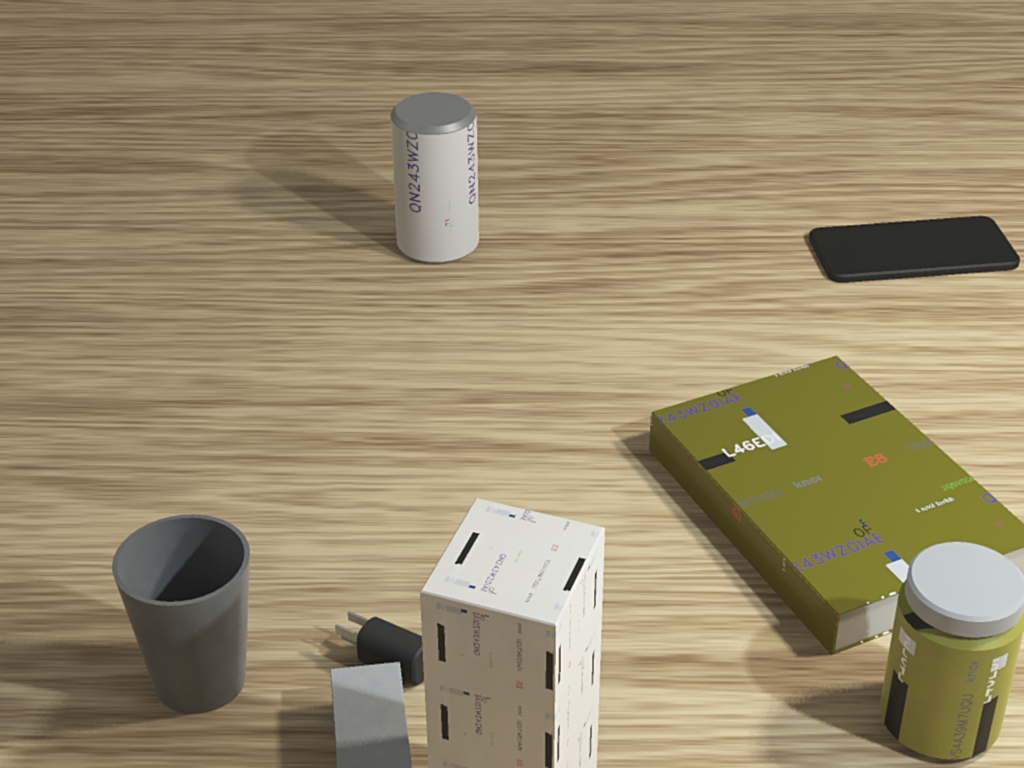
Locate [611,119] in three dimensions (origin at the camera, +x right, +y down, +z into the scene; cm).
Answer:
(9.1, -24.1, 157.7)

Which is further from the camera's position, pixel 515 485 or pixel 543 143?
pixel 543 143

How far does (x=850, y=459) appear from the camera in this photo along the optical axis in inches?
44.13

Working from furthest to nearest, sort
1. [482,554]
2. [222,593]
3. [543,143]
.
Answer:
[543,143] > [222,593] > [482,554]

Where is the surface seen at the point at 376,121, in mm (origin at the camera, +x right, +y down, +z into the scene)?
(-123, -239, 1576)

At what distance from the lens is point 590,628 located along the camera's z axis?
843 millimetres

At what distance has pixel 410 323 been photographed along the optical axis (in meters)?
1.31

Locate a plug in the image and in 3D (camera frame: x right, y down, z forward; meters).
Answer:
(386, 645), at (-0.072, 0.150, 0.996)

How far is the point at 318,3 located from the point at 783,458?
883 mm

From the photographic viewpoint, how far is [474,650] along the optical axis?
2.630 feet

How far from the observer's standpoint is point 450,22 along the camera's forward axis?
68.87 inches

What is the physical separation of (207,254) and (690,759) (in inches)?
24.97

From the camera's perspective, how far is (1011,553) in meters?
1.05

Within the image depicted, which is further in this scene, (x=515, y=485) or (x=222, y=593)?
(x=515, y=485)

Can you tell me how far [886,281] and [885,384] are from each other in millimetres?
139

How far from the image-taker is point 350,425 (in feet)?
3.96

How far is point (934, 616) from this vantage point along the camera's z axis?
90.2 cm

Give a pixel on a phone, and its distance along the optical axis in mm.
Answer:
[913,249], 1376 mm

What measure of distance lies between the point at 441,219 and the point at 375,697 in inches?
19.48
